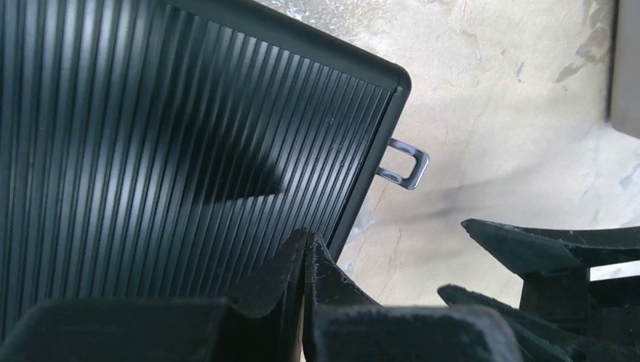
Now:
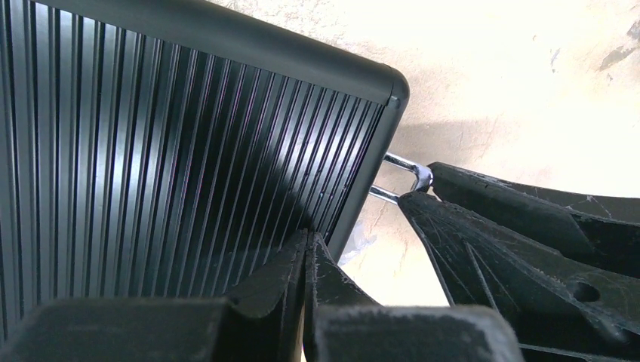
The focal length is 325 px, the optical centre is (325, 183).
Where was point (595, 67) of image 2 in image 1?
[552, 79]
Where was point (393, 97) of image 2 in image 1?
[399, 88]
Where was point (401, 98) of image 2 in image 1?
[406, 89]
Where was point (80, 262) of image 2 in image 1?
[151, 209]
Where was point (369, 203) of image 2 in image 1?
[369, 189]
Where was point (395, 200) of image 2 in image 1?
[400, 181]
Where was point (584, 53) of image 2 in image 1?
[543, 67]
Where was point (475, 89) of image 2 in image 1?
[457, 93]
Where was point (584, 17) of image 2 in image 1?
[541, 38]
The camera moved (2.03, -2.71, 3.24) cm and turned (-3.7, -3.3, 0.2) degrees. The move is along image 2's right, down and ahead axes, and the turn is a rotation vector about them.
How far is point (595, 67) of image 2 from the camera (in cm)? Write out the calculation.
In image 1: (552, 79)
Lens distortion: small
Without the rotation = (552, 79) rotated by (3.7, 3.3, -0.2) degrees = (587, 49)
Shift in y = 49 − 67 = -18 px
Pixels from centre = 49 − 183 = -134 px
Depth = (focal length × move down − pixels from centre × move ahead) / shift = (325 × (-2.71) − (-134) × 3.24) / (-18) = (-880.75 − (-434.16)) / (-18) = -446.59 / (-18) = 24.8 cm
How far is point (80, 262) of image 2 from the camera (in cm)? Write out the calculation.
In image 1: (151, 209)
Lens distortion: small
Without the rotation = (151, 209) rotated by (3.7, 3.3, -0.2) degrees = (175, 188)
Shift in x = 175 − 80 = 95 px
Pixels from centre = 175 − 325 = -150 px
Depth = (focal length × move right − pixels from centre × move ahead) / shift = (325 × 2.03 − (-150) × 3.24) / 95 = (659.75 − (-486)) / 95 = 1145.75 / 95 = 12.1 cm
